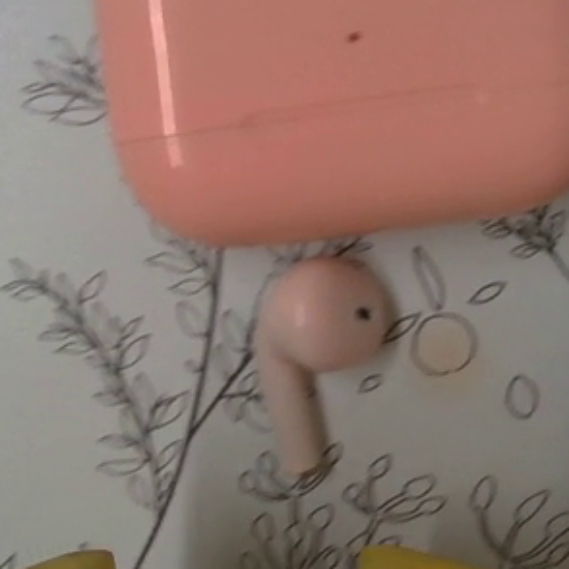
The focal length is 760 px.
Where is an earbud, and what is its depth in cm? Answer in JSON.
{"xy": [324, 320], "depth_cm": 10.4}
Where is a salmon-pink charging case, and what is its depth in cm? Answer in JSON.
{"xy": [359, 33], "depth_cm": 8.1}
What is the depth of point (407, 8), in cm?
8.0
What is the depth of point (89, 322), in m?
0.11
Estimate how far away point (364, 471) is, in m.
0.11
